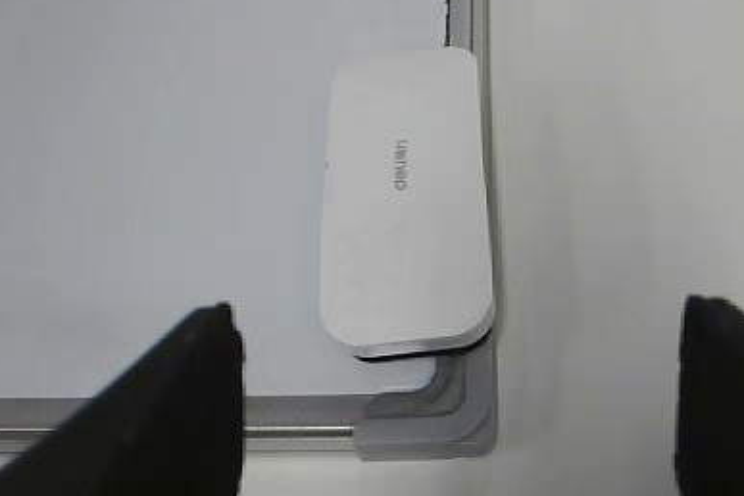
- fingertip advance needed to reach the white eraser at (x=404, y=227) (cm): 19.3
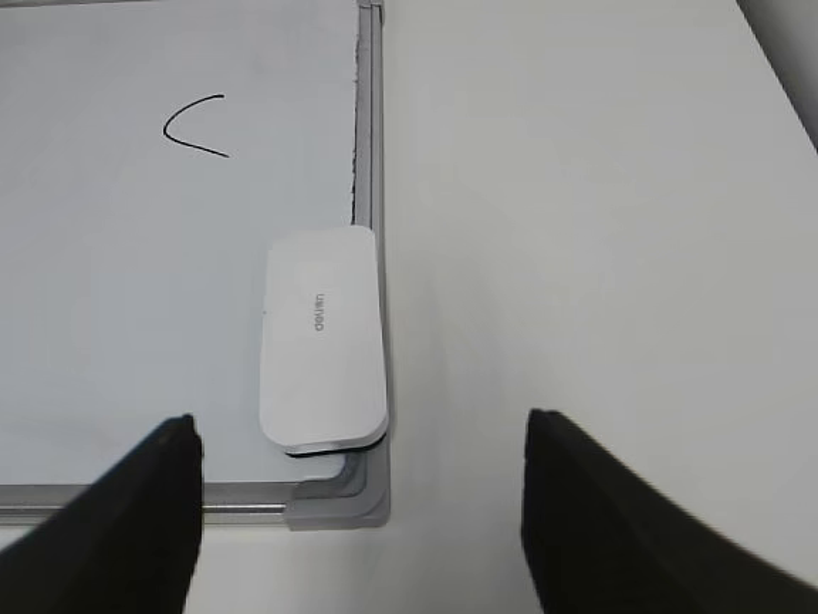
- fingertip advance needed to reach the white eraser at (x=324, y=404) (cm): 17.2
